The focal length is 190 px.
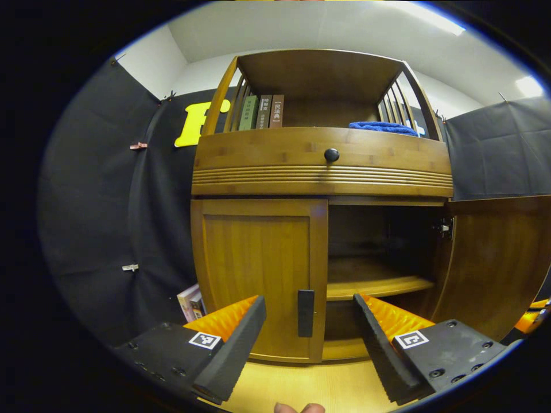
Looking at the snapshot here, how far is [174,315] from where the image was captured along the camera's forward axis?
80.5 centimetres

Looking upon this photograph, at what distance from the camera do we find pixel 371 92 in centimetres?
55.7

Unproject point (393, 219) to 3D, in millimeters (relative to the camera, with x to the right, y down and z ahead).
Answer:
(432, 56, 574)

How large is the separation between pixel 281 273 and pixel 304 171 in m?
0.225

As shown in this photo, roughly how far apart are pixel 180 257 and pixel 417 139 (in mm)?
1058

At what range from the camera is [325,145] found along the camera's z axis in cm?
31.8

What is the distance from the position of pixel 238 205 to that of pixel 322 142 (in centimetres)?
20.8

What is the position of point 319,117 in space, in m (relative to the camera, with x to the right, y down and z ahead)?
(0.176, -0.440, 0.695)

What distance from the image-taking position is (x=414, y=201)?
0.288 meters

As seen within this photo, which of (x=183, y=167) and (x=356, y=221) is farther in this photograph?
(x=183, y=167)

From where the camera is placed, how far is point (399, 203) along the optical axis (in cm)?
29.6

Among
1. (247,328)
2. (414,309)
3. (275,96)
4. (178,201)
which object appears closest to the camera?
(247,328)

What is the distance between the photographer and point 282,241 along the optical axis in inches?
13.16

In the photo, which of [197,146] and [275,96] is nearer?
[197,146]

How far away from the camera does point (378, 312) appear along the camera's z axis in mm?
92

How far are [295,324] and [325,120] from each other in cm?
82.4

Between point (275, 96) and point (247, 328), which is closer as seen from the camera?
point (247, 328)

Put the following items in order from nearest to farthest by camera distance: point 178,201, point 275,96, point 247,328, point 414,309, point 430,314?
point 247,328, point 430,314, point 414,309, point 275,96, point 178,201

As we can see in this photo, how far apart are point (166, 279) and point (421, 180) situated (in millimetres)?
1173

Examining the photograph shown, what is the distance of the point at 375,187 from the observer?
11.67 inches

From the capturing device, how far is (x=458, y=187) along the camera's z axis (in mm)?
696

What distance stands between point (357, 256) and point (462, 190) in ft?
2.887

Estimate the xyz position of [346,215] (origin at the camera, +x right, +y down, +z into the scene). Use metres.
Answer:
(0.271, 0.041, 0.659)
